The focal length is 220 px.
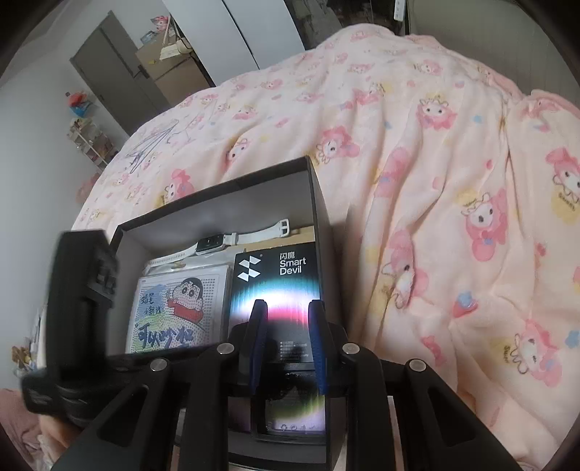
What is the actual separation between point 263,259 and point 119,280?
22.3 cm

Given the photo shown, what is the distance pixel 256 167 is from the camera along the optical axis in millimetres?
339

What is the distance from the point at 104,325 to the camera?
105 millimetres

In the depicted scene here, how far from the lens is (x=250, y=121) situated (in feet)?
1.472

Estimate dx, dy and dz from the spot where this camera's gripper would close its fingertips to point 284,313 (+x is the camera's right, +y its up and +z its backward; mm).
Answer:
(-3, -22, -62)

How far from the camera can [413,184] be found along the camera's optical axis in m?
0.233

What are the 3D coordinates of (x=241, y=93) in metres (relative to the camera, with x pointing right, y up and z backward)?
(-0.156, 0.531, -0.625)

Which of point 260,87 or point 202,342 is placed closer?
point 202,342

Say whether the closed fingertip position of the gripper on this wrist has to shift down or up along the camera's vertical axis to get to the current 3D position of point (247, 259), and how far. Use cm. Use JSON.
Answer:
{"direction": "up", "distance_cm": 2.4}

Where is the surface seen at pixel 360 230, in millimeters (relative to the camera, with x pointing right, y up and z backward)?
(80, 18, -233)

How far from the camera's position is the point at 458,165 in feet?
0.693

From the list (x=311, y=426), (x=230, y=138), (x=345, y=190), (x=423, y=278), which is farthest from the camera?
(x=230, y=138)

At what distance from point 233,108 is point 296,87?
19.3cm

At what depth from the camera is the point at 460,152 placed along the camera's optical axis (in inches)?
8.23

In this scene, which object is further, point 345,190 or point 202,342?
point 345,190

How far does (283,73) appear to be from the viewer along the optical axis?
0.624 meters

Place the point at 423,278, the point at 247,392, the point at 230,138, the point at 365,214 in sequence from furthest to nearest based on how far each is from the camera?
the point at 230,138
the point at 365,214
the point at 423,278
the point at 247,392

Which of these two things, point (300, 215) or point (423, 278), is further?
point (300, 215)

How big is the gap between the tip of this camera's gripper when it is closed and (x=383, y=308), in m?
0.097

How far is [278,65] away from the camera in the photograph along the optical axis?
2.324 feet

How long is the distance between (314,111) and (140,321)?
43.5cm

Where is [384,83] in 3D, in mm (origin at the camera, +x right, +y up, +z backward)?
(197, 333, -331)

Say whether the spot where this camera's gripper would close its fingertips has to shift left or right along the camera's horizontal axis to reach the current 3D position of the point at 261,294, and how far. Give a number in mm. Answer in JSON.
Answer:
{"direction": "left", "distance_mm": 25}

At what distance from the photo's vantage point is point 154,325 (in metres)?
0.233

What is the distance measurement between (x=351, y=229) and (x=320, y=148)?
16.2cm

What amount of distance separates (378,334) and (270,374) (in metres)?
0.096

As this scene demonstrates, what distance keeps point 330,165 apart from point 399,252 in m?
0.173
